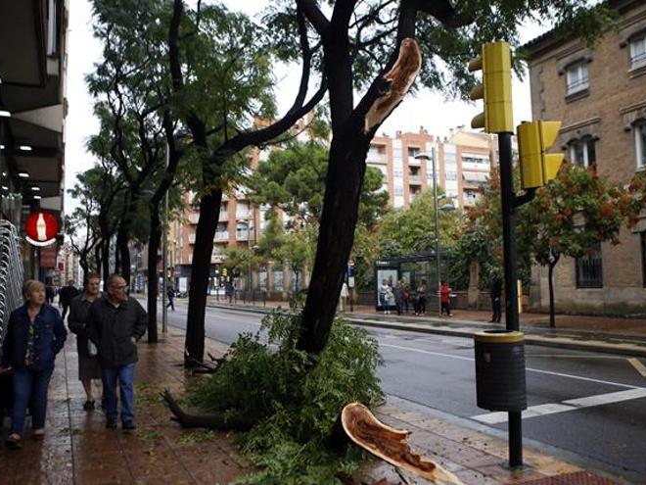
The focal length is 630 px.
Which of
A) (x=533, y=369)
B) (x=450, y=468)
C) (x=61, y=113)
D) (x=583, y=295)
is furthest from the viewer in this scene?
(x=583, y=295)

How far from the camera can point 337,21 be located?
6722 millimetres

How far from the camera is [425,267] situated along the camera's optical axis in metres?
31.8

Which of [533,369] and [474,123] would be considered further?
[533,369]

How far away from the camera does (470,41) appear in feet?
30.6

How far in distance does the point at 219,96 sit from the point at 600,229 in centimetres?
1239

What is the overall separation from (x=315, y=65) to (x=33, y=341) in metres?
6.92

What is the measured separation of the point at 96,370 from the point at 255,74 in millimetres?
6807

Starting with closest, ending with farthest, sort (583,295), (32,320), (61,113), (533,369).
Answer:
1. (32,320)
2. (533,369)
3. (61,113)
4. (583,295)

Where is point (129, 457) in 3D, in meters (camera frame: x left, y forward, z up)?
(1.82, 5.96, -2.01)

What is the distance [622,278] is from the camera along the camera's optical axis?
22.3 m

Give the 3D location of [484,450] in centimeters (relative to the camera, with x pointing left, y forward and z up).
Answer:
(-158, 617, -203)

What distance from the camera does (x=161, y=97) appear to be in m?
15.6

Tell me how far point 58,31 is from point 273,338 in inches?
314

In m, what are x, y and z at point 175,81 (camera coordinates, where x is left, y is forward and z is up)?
(2.80, 12.04, 3.05)

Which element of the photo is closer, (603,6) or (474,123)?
(474,123)

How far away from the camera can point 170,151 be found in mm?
14666

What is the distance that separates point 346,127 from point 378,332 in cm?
1676

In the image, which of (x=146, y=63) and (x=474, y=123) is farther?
(x=146, y=63)

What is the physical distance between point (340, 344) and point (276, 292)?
49.5 m

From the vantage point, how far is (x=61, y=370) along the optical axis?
40.7 ft

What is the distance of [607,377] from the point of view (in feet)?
34.9

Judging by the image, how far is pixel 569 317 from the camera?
2346 centimetres
